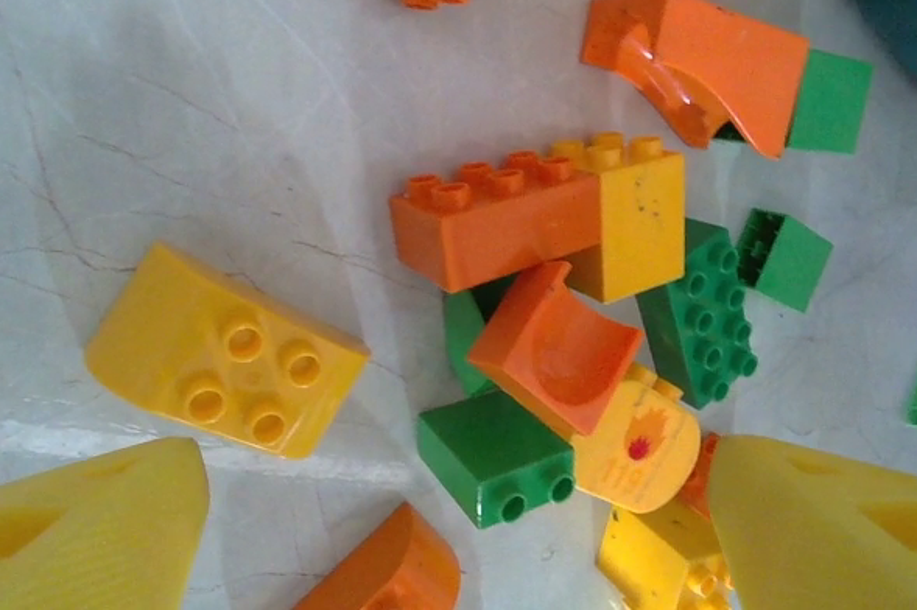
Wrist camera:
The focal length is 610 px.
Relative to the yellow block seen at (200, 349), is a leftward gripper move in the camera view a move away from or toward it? Toward.
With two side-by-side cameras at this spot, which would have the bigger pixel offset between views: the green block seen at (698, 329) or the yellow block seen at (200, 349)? The yellow block.
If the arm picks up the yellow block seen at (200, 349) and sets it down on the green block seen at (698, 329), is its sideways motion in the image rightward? Yes.
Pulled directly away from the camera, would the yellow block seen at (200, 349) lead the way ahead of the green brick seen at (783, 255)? No.
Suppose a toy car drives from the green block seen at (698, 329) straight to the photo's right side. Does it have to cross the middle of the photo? No.
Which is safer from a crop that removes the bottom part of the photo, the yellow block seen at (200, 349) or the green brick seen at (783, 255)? The green brick.
